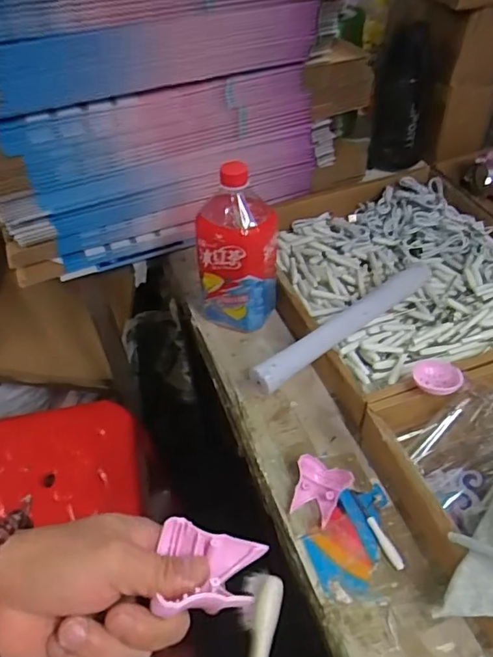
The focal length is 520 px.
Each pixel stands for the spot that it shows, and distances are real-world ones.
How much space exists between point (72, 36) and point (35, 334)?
2.310 ft

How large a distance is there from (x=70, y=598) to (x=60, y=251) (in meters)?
0.59

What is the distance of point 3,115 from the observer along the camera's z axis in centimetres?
63.0

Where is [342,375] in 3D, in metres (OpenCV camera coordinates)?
(0.107, 0.052, 0.583)

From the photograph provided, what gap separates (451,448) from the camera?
0.53 m

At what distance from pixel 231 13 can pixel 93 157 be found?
0.25 metres

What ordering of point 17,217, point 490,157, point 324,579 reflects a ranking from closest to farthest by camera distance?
1. point 324,579
2. point 17,217
3. point 490,157

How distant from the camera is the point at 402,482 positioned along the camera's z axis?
50.3 centimetres

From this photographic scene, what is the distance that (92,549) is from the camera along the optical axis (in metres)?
0.26

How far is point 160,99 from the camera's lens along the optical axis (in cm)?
69.2

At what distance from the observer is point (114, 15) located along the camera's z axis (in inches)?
23.73

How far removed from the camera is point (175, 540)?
0.30 metres

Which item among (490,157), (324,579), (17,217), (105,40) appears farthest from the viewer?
(490,157)

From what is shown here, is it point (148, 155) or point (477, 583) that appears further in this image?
point (148, 155)

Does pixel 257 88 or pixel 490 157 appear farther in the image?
pixel 490 157

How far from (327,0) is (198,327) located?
0.46 m

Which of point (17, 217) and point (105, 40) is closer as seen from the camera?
point (105, 40)

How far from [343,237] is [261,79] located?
250 millimetres

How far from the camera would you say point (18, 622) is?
0.856 ft

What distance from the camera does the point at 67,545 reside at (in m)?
0.26

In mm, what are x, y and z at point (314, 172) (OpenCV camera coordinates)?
(110, -253, 849)

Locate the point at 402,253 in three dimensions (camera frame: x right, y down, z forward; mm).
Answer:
(230, -111, 769)

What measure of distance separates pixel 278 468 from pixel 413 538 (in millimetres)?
146
